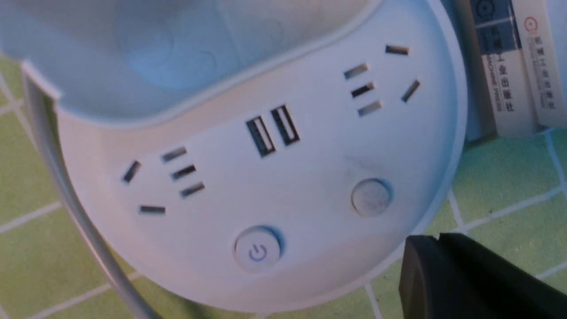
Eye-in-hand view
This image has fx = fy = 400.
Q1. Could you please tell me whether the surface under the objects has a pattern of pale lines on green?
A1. Yes, it does.

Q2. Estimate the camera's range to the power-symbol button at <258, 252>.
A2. 139 millimetres

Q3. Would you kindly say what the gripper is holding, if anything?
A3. Nothing that can be seen.

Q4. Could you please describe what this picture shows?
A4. A white, rounded device with two round buttons and small dark slots lies on a green surface with pale lines, with a cable on the left, boxes with printed text at the upper right and a black gripper part at the lower right.

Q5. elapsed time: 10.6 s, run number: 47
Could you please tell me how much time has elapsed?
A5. 10.6 s

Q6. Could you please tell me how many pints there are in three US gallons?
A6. There are 24 US pints in three US gallons.

